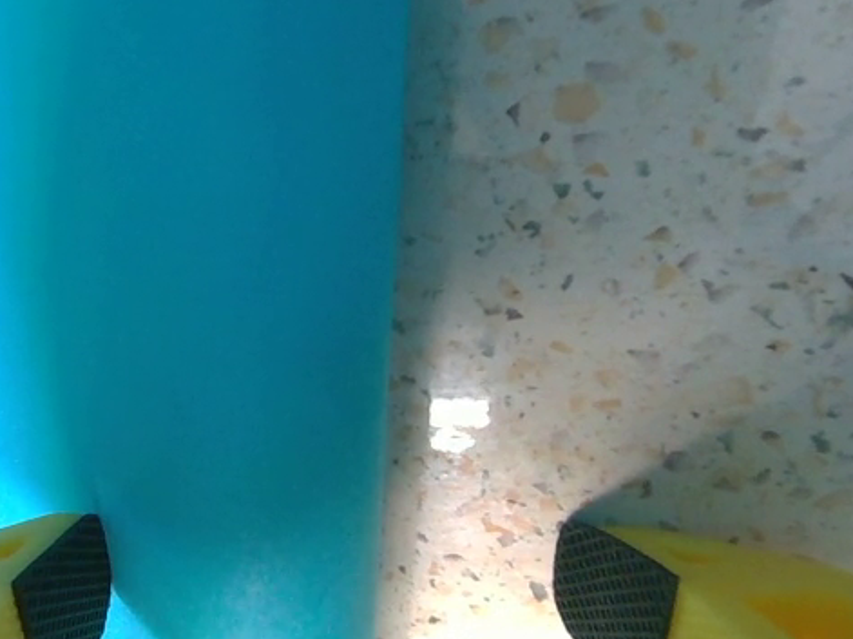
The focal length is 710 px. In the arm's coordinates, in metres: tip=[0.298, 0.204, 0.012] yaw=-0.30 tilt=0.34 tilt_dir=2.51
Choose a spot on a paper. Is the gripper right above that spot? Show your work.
Paper: at (133, 207)
Where the gripper would land: (350, 536)
Offset right in the picture ≈ -0.027 m
Offset up in the picture ≈ 0.044 m
Picture right, in the arm's axes = (cos(yaw), sin(yaw)) = (cos(-0.30), sin(-0.30)) = (0.955, -0.296)
Picture up, in the arm's axes = (-sin(yaw), cos(yaw)) = (0.296, 0.955)
Move = offset right × picture right + offset up × picture up = -0.027 × (0.955, -0.296) + 0.044 × (0.296, 0.955) = (-0.013, 0.050) m
Goal = tip + move = (0.298, 0.204) + (-0.013, 0.050) = (0.285, 0.254) m
Distance to move = √((-0.013)² + 0.050²) = 0.052 m
Lined up (within 0.02 m)? 0.052 ≥ 0.02, so no
